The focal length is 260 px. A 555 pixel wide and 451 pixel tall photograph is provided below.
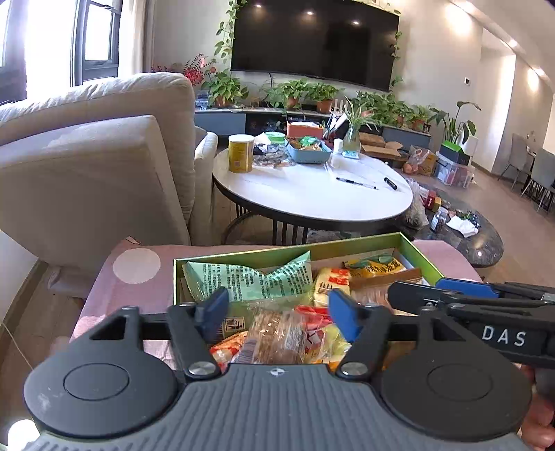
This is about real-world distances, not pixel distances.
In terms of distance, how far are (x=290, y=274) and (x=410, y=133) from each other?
9.003 feet

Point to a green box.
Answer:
[287,251]

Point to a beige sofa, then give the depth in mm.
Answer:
[93,166], 308 mm

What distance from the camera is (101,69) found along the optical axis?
1306 millimetres

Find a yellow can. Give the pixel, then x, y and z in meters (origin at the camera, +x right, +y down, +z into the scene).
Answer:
(240, 153), at (-0.120, -0.261, 0.824)

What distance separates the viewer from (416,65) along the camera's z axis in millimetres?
2119

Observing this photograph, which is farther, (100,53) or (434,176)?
(434,176)

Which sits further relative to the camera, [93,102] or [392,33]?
[392,33]

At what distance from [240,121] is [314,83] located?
0.776m

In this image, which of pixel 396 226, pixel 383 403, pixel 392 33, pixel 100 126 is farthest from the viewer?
pixel 392 33

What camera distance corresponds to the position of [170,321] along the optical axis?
0.084m

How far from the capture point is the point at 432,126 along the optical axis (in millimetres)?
2430

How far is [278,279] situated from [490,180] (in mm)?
4392

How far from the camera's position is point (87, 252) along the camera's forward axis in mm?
513

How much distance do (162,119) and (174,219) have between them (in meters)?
0.203

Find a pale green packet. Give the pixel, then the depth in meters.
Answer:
[250, 279], 0.233 meters

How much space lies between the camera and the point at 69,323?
0.707m

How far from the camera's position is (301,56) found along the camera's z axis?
1.982m

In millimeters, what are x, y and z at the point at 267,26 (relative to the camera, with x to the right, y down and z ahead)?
(-87, -1829, 1773)

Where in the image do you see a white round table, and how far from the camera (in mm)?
(312, 194), 764 mm

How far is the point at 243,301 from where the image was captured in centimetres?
21.8

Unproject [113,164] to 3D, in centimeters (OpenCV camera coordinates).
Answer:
(-24.1, -10.0, 31.8)
